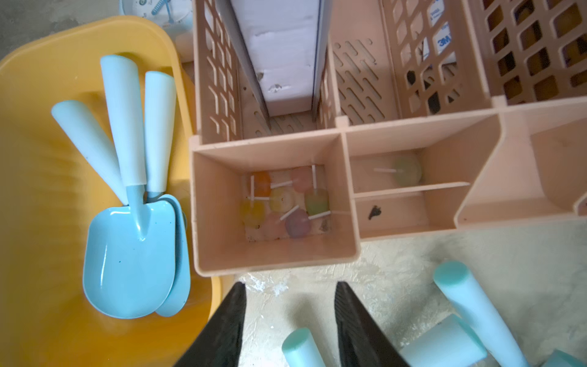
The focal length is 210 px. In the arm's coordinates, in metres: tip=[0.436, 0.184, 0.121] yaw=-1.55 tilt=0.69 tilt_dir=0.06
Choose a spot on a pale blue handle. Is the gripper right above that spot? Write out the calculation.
Pale blue handle: at (74, 117)
Spot straight below the gripper: (294, 265)
Offset right in the picture ≈ -0.197 m
Offset up in the picture ≈ 0.119 m
Picture right, in the arm's axes = (cos(yaw), sin(yaw)) = (cos(-1.55), sin(-1.55)) = (0.021, -1.000)
Picture up, in the arm's axes = (-sin(yaw), cos(yaw)) = (1.000, 0.021)
Move = offset right × picture right + offset up × picture up = -0.197 × (0.021, -1.000) + 0.119 × (1.000, 0.021) = (0.115, 0.199) m
Goal = tip + move = (0.436, 0.184) + (0.115, 0.199) = (0.551, 0.383) m
Distance to move = √(0.115² + 0.199²) = 0.230 m
Lined up (within 0.02 m)? 0.230 ≥ 0.02, so no
